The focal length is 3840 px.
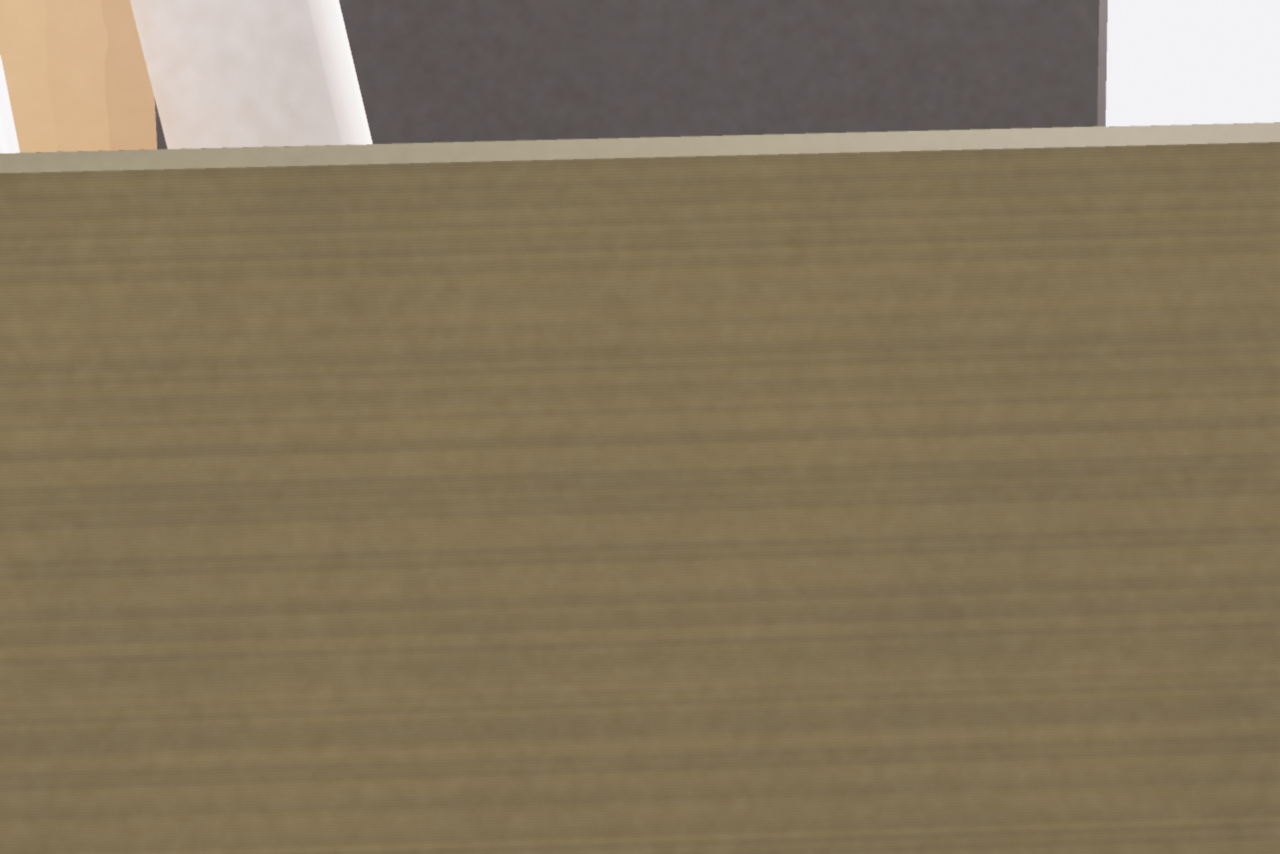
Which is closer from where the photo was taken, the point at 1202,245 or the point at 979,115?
the point at 1202,245

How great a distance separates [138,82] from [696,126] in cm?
331.8

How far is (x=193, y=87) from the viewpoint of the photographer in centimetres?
105.6

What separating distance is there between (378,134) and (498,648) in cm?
105.4

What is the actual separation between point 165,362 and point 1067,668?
19.3 cm

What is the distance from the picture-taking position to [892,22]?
5.382ft

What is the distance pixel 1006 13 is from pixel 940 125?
59mm

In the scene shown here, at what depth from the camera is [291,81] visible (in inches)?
41.58

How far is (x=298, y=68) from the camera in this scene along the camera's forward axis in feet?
3.468

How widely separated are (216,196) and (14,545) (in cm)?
8.2

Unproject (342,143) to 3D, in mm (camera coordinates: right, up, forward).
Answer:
(-83, 79, 1070)

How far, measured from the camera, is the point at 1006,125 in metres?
1.621

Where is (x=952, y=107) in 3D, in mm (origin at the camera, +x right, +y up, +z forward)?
(133, 136, 1634)

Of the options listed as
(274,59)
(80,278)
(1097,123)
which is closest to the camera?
(80,278)

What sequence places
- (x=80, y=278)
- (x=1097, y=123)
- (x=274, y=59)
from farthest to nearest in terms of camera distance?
(x=1097, y=123)
(x=274, y=59)
(x=80, y=278)

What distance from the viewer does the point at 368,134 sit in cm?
109.0

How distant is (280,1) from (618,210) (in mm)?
320

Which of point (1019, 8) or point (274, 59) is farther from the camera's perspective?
point (1019, 8)

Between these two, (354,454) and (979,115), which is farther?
(979,115)

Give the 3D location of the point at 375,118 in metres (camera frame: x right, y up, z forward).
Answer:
(-0.125, 0.145, 1.809)

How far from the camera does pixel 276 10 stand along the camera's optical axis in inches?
41.34

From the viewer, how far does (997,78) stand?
161.8cm

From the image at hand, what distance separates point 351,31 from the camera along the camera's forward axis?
1805 mm
